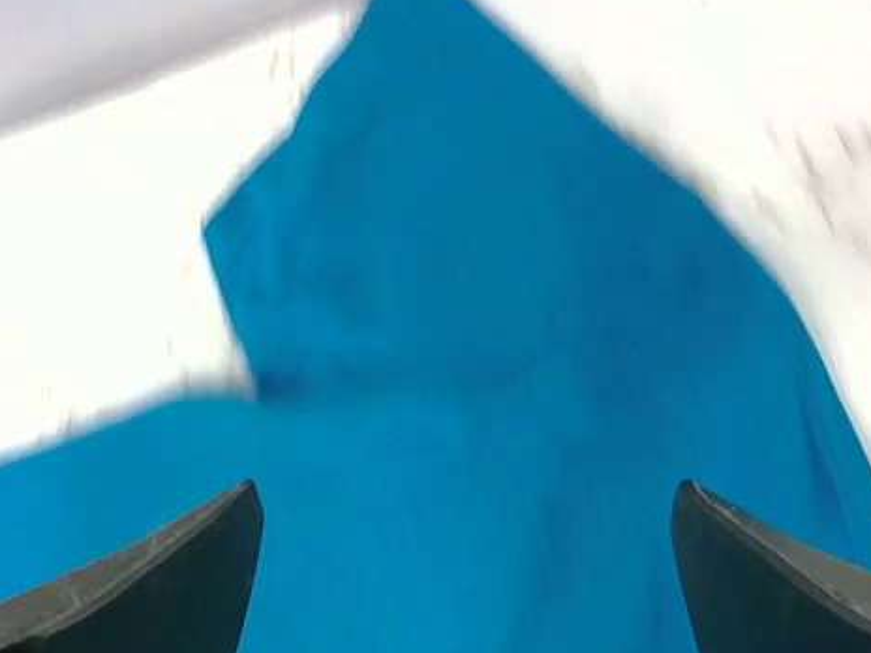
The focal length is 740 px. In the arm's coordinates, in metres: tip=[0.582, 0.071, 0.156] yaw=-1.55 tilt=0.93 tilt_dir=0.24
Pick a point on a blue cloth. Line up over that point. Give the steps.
Blue cloth: at (507, 334)
Going straight down, the gripper lands at: (568, 470)
Gap right in the image: about -0.023 m
Gap up in the image: about 0.052 m
Image right, in the arm's axes = (cos(yaw), sin(yaw)) = (cos(-1.55), sin(-1.55)) = (0.021, -1.000)
Image up, in the arm's axes = (-sin(yaw), cos(yaw)) = (1.000, 0.021)
Move = gap right * image right + gap up * image up = -0.023 * (0.021, -1.000) + 0.052 * (1.000, 0.021) = (0.052, 0.024) m
Goal = tip + move = (0.582, 0.071) + (0.052, 0.024) = (0.634, 0.095) m
Length of the move = sqrt(0.052^2 + 0.024^2) = 0.057 m
Lined up before the move (within 0.02 m)? 0.057 >= 0.02, so no
